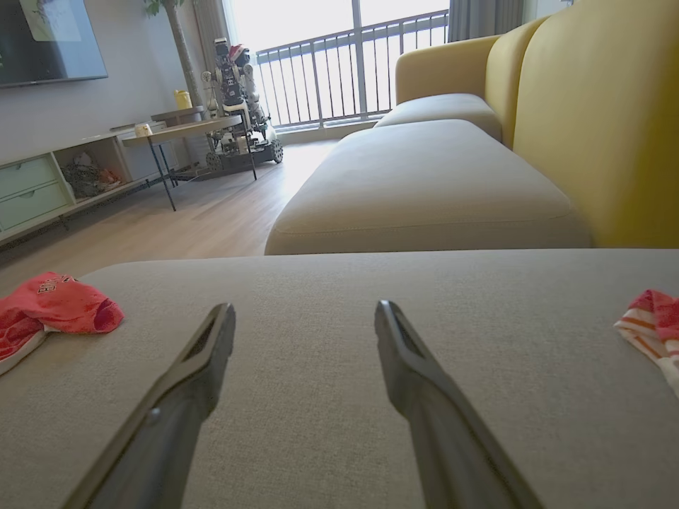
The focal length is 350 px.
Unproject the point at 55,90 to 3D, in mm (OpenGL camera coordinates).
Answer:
(-1766, 1033, -1982)

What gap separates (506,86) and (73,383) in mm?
1737

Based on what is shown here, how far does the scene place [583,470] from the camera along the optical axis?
0.597 ft

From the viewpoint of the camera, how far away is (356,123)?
343.7 centimetres

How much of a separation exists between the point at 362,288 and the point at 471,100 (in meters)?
1.95

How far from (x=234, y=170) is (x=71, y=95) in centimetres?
117.5

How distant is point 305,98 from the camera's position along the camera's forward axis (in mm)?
3574

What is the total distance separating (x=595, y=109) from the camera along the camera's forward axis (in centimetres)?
64.1

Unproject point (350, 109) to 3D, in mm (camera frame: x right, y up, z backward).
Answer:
(112, 1447, -3547)

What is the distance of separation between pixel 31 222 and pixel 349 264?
2115 mm

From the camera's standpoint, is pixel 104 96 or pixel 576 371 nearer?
pixel 576 371

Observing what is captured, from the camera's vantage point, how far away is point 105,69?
2246mm

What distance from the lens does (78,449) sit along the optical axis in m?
0.22

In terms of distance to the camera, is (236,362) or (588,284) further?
(588,284)

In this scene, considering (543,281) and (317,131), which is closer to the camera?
(543,281)

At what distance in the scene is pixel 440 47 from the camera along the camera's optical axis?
2.35 m

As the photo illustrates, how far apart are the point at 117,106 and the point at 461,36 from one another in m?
2.77

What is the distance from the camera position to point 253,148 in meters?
2.78

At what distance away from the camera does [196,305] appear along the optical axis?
1.183 ft

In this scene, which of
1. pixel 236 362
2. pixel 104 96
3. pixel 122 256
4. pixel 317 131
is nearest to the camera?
pixel 236 362

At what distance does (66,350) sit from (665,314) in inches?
19.00

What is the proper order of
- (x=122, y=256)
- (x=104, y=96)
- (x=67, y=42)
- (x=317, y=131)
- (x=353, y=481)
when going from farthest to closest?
(x=317, y=131) → (x=104, y=96) → (x=67, y=42) → (x=122, y=256) → (x=353, y=481)

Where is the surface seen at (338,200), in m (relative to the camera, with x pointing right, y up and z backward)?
(-0.001, 0.108, -0.712)
